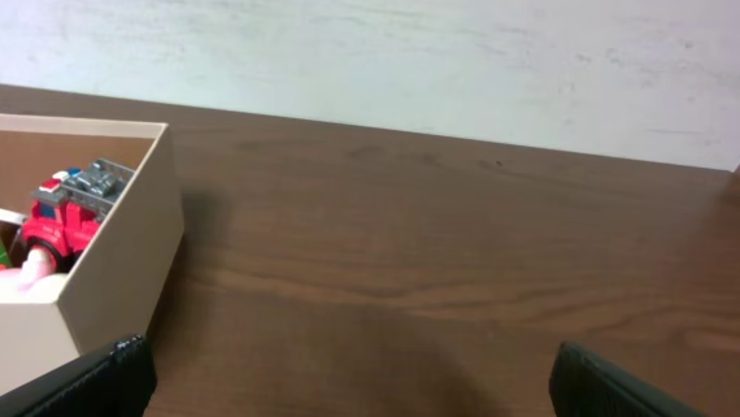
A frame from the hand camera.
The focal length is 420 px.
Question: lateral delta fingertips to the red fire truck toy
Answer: 18.1 centimetres left

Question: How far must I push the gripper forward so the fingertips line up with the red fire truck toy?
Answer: 18.7 centimetres

